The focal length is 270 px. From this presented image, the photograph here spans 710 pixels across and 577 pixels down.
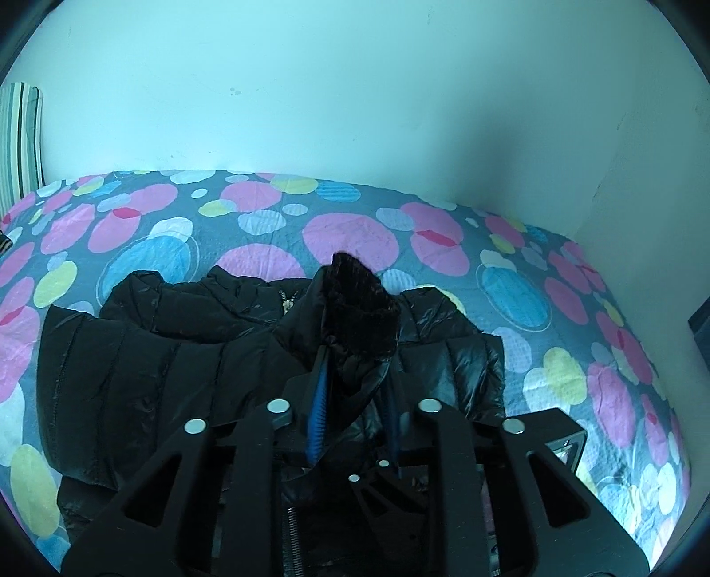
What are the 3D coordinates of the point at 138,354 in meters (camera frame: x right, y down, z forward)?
(-0.183, 0.057, 0.170)

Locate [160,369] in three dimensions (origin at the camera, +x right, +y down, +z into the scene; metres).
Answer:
(-0.155, 0.066, 0.169)

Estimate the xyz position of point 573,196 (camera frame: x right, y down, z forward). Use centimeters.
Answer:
(69.9, -28.9, 63.7)

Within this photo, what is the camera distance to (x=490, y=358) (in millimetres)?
258

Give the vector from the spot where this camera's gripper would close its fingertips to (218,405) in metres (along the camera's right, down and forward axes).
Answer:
(-0.100, 0.052, 0.036)

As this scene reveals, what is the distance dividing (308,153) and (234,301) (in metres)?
0.416

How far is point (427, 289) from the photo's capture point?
33.2cm

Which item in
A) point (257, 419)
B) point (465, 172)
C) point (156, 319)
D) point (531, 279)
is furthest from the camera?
point (465, 172)

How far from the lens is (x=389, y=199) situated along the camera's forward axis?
56.1cm

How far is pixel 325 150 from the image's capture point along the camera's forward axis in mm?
543

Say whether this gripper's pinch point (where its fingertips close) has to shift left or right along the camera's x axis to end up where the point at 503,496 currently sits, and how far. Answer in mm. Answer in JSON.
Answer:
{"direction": "right", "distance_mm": 38}

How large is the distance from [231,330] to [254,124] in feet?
1.543

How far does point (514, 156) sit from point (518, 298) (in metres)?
0.408

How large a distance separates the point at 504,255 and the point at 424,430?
1.744 feet

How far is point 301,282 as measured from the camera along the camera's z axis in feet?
1.049

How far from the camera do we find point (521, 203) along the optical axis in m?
0.654

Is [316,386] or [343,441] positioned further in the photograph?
[343,441]

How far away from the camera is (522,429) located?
63mm

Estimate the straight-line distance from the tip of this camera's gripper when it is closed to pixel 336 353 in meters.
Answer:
0.018

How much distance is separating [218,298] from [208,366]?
0.303 ft

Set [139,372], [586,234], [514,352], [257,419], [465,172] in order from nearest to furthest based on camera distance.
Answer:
1. [257,419]
2. [139,372]
3. [514,352]
4. [465,172]
5. [586,234]

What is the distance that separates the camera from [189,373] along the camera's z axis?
0.176 meters

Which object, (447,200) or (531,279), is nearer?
(531,279)

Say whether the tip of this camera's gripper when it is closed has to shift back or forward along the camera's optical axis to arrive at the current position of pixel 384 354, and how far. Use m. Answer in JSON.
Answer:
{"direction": "back", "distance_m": 0.024}

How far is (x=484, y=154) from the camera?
1.849 ft

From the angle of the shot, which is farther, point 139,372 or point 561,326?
point 561,326

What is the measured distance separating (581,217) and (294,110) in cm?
94.4
